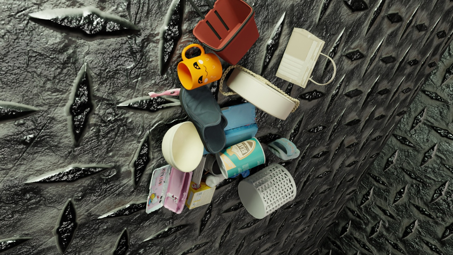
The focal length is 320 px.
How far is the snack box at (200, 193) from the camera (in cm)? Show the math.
Endpoints: (185, 205), (215, 187)
Actual span ≈ 13.2 cm
Span in pixels = sqrt((215 - 185)^2 + (205 - 187)^2) = 35 px
Depth = focal length * actual span / span in pixels = 320 * 13.2 / 35 = 120.7 cm
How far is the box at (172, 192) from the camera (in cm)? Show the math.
Endpoints: (168, 164), (157, 209)
Actual span ≈ 15.4 cm
Span in pixels = sqrt((168 - 157)^2 + (209 - 164)^2) = 46 px
Depth = focal length * actual span / span in pixels = 320 * 15.4 / 46 = 107.1 cm
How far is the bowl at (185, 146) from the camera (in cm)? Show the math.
Endpoints: (185, 121), (185, 172)
Actual span ≈ 15.3 cm
Span in pixels = 172 - 121 = 51 px
Depth = focal length * actual span / span in pixels = 320 * 15.3 / 51 = 96.0 cm
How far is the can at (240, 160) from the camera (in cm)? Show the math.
Endpoints: (218, 166), (262, 148)
Actual span ≈ 16.4 cm
Span in pixels = sqrt((262 - 218)^2 + (166 - 148)^2) = 48 px
Depth = focal length * actual span / span in pixels = 320 * 16.4 / 48 = 109.3 cm
